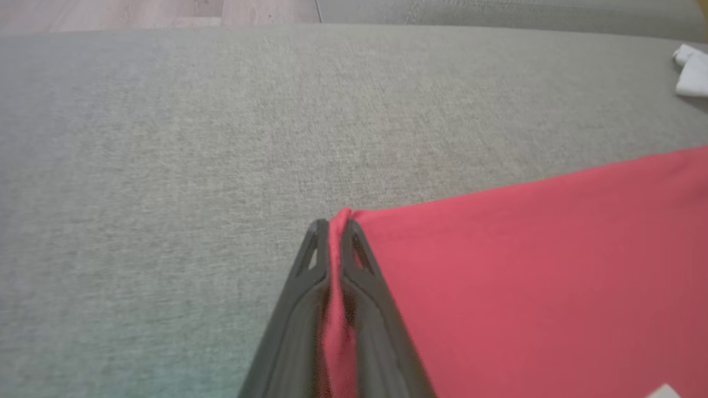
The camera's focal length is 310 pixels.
(1) I'd like the distance from the camera to point [532, 119]. Report lengths in inches. Format: JSON
Solution: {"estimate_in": 6.6}
(2) Which of these is closer to the viewer: point [47, 72] or point [130, 273]? Format: JSON
Solution: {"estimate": "point [130, 273]"}
(3) How much extra distance from the camera does point [182, 64] have compared with point [208, 198] (inches)? Format: JSON
Solution: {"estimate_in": 2.0}
(4) what's the real distance point [130, 273] to point [330, 2]
Report lengths in inches. Format: JSON
Solution: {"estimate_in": 24.4}
(5) What distance is point [366, 332] from the camera at (inches)? Format: JSON
Solution: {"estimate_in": 2.6}
(6) distance from camera to point [330, 2] (inches)? Format: JSON
Solution: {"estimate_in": 22.7}
(7) Find the distance between point [208, 198] and point [182, 64]. Report lengths in inches. Format: JSON
Solution: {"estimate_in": 4.0}
